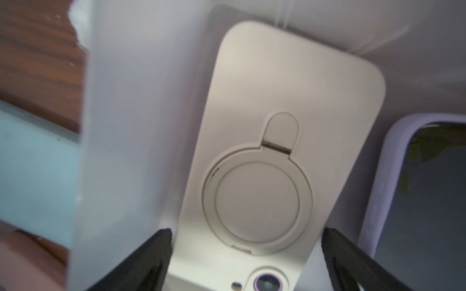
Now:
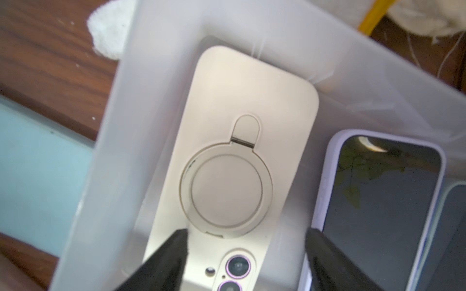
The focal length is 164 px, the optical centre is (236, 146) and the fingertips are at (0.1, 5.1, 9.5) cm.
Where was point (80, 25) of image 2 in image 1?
[65, 18]
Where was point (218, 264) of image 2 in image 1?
[245, 280]
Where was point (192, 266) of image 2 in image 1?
[216, 279]
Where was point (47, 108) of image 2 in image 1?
[54, 115]
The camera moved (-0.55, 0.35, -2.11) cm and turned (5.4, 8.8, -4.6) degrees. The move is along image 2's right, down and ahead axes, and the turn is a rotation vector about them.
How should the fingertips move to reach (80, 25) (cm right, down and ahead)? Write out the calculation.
In image 1: (65, 18)
Lens distortion: small
Without the rotation = (65, 18) rotated by (-5.4, -8.8, 4.6) degrees = (32, 5)
Parallax in x = 32 − 80 = -48 px
Pixels from centre = 32 − 236 = -204 px
Depth = (focal length × move right − pixels from centre × move ahead) ÷ parallax = (164 × (-0.55) − (-204) × (-2.11)) ÷ (-48) = (-90.2 − 430.44) ÷ (-48) = -520.64 ÷ (-48) = 10.8 cm
Right of the camera ≈ -10.4 cm
Down from the camera ≈ -7.5 cm
Offset = (right, down, depth) − fingertips = (-10.4, -7.5, 10.8) − (0.1, 5.1, 9.5) = (-10.5, -12.6, 1.3) cm
Would closing now pinch that exact spot? no
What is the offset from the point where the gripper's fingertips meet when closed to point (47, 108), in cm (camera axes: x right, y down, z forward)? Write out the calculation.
In image 1: (54, 115)
Lens distortion: small
Without the rotation = (54, 115) rotated by (-5.4, -8.8, 4.6) degrees = (-6, 107)
Parallax in x = -6 − 47 = -53 px
Pixels from centre = -6 − 236 = -242 px
Depth = (focal length × move right − pixels from centre × move ahead) ÷ parallax = (164 × (-0.55) − (-242) × (-2.11)) ÷ (-53) = (-90.2 − 510.62) ÷ (-53) = -600.82 ÷ (-53) = 11.3 cm
Right of the camera ≈ -13.2 cm
Down from the camera ≈ -2.4 cm
Offset = (right, down, depth) − fingertips = (-13.2, -2.4, 11.3) − (0.1, 5.1, 9.5) = (-13.3, -7.5, 1.8) cm
Would closing now pinch that exact spot? no
